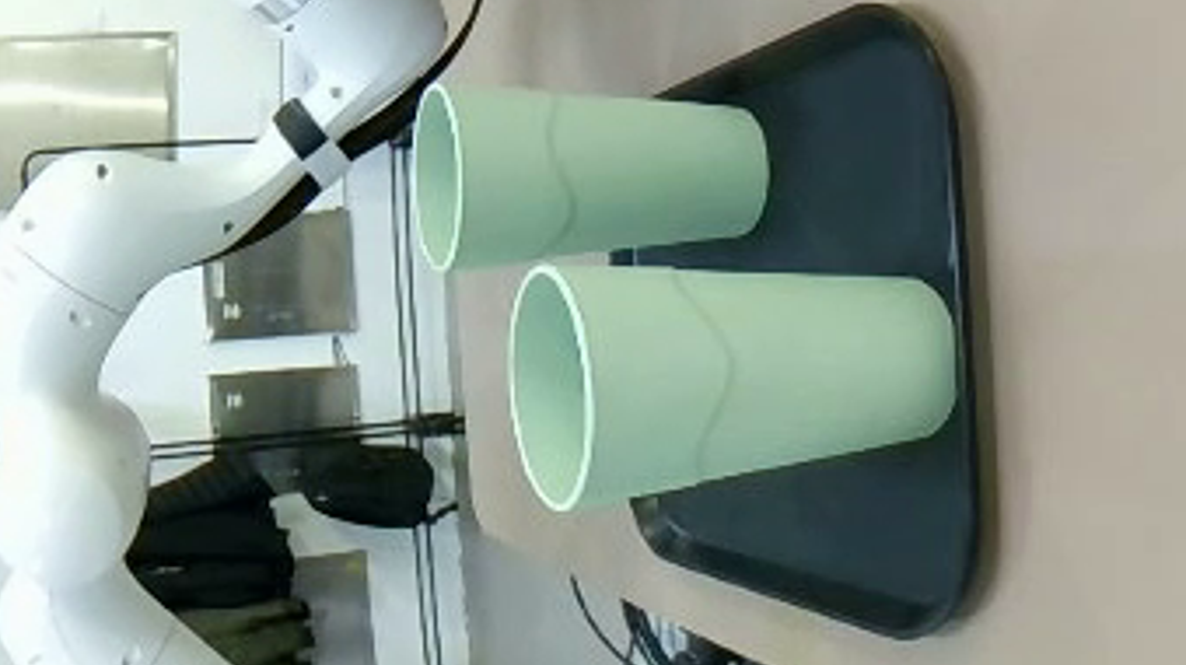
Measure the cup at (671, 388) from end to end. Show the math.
Real size ≈ 17.1 cm
Opposite edges: (512, 388), (956, 388)
Apparent size = 956 - 512 = 444 px
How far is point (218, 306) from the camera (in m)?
3.98
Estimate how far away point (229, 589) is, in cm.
377.4
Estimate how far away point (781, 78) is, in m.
0.59
